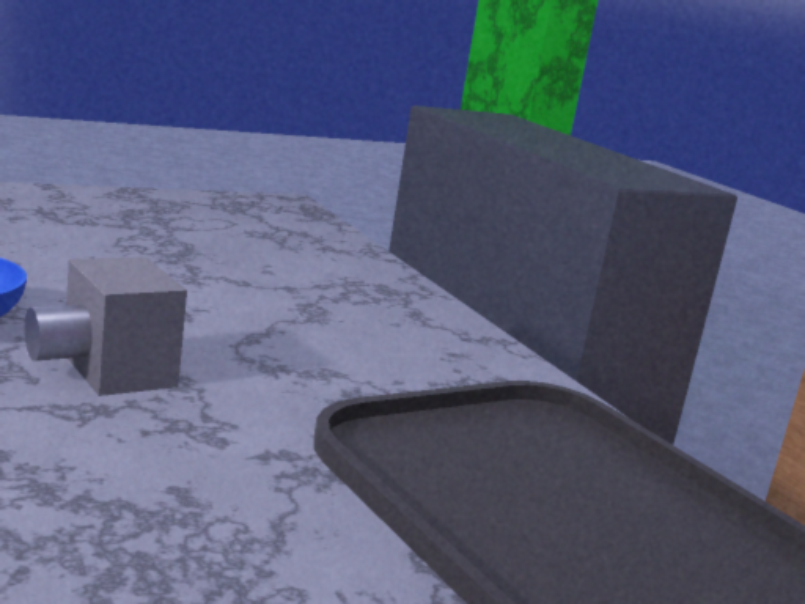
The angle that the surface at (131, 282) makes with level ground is 0°.
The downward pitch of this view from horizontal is 18°.
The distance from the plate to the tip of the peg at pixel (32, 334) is 3 cm.
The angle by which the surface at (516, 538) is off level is 0°.
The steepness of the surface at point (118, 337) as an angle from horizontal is 90°.
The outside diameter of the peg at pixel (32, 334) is 3 cm.
